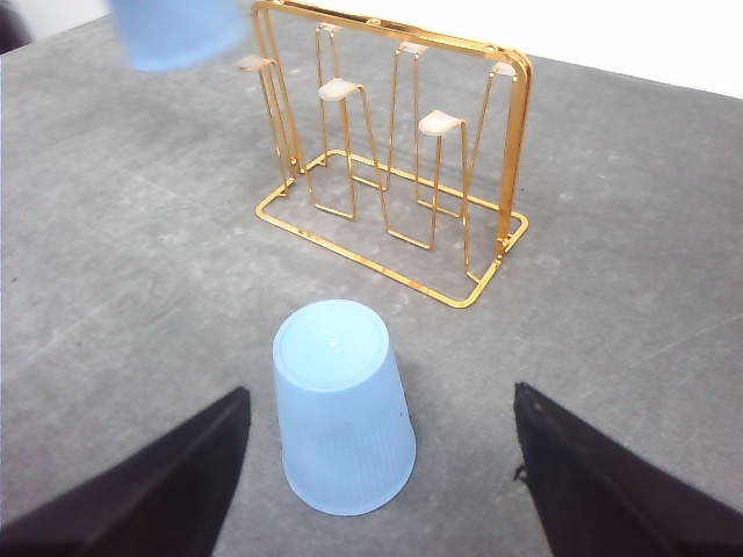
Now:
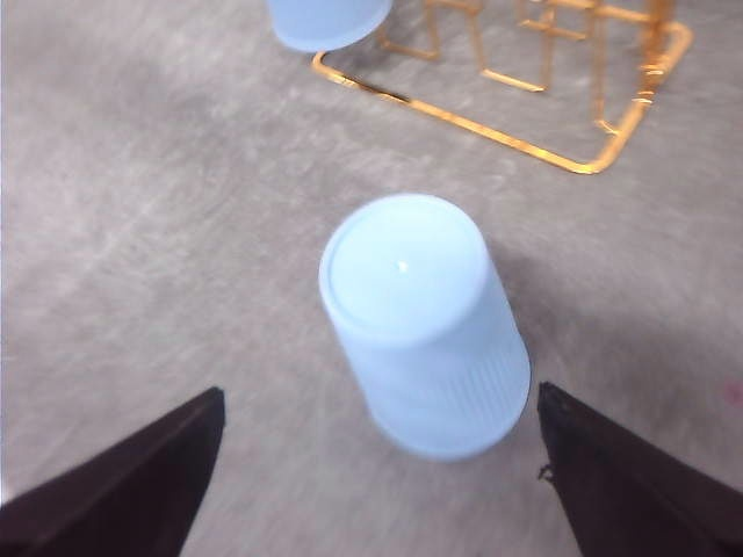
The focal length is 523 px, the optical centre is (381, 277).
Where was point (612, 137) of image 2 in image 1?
[475, 284]
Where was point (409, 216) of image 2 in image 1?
[338, 312]
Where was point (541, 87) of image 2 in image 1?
[428, 246]
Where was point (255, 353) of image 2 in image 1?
hidden
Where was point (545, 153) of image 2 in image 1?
[430, 291]
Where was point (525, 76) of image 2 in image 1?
[418, 237]
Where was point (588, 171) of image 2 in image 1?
[459, 305]
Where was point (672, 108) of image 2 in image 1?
[515, 268]
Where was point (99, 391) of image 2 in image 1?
[32, 468]
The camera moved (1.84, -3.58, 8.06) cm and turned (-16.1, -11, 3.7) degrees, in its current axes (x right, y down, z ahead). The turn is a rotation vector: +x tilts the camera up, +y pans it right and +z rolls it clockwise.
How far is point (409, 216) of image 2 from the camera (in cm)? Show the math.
Match in image 1: (338, 312)
Lens distortion: small
Without the rotation = (338, 312) rotated by (16.1, 11, -3.7) degrees = (437, 162)
Parallax in y = 162 - 216 = -54 px
Pixels from centre = 162 - 277 = -115 px
Depth = (focal length * move down - pixels from centre * move ahead) / parallax = (523 * (-3.58) - (-115) * 8.06) / (-54) = (-1872.34 - (-926.9)) / (-54) = -945.44 / (-54) = 17.5 cm
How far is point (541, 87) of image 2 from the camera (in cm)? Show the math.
Match in image 1: (428, 246)
Lens distortion: small
Without the rotation = (428, 246) rotated by (16.1, 11, -3.7) degrees = (532, 80)
Parallax in x = 532 - 541 = -9 px, too small to triangulate
Depth by eye ≈ 33.2 cm
